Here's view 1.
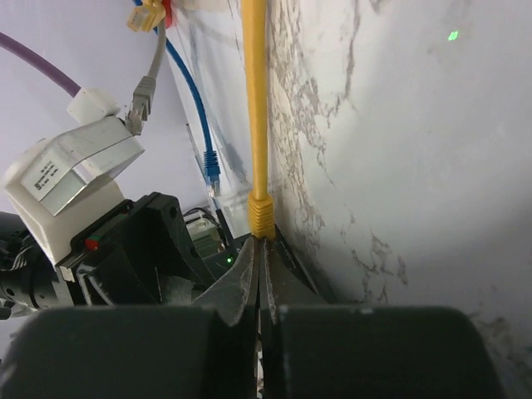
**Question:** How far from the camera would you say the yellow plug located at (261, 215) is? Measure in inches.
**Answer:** Looks like 5.2 in.

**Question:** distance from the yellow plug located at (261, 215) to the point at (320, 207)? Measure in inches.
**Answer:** roughly 1.5 in

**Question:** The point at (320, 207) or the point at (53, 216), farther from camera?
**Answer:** I think the point at (53, 216).

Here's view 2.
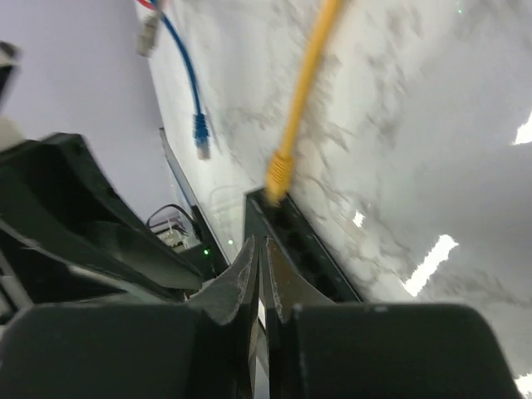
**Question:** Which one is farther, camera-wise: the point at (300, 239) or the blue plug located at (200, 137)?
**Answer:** I'd go with the blue plug located at (200, 137).

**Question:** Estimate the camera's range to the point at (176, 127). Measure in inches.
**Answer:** Depth: 19.8 in.

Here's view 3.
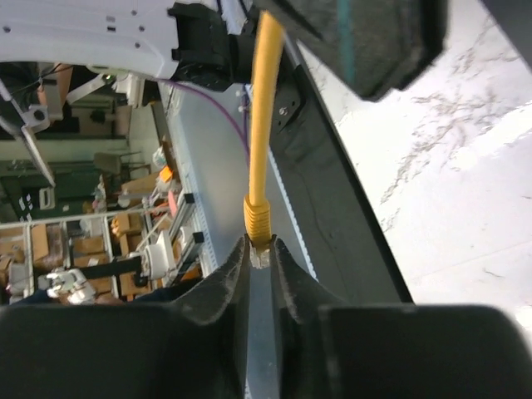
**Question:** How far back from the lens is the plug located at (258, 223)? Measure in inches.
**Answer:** The depth is 5.2 in.

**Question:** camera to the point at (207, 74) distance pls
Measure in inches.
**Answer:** I'd say 15.1 in.

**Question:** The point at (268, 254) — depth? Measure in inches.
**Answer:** I'd say 5.7 in.

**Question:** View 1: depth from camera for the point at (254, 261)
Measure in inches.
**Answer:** About 4.4 in from the camera.

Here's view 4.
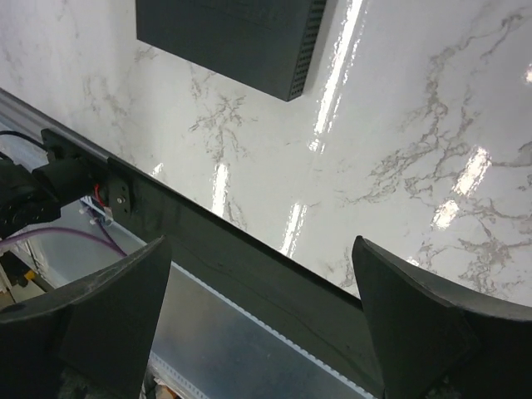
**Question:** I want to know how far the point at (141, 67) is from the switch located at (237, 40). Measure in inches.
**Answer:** That's roughly 5.9 in.

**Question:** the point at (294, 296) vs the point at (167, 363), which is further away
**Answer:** That's the point at (167, 363).

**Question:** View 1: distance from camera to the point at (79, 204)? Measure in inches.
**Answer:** Approximately 6.7 in.

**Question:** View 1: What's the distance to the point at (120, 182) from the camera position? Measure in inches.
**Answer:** The depth is 28.5 in.

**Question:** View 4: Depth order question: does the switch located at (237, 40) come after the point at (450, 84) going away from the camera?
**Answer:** yes

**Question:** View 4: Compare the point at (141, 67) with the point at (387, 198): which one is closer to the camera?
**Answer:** The closer one is the point at (387, 198).

